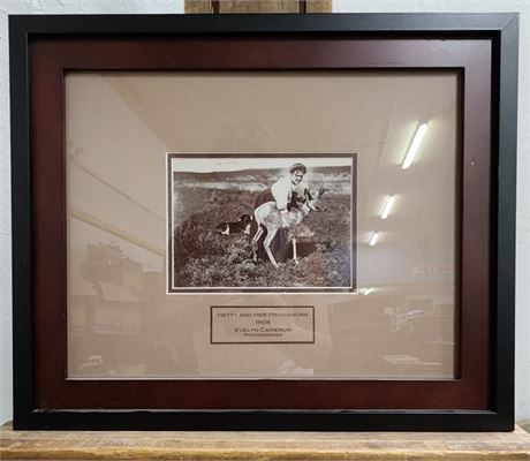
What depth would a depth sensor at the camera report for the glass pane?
753 millimeters
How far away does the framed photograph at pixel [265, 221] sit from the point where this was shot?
751 millimeters
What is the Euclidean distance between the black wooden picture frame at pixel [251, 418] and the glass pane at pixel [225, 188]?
219 millimeters
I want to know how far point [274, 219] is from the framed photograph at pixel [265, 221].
9 millimeters
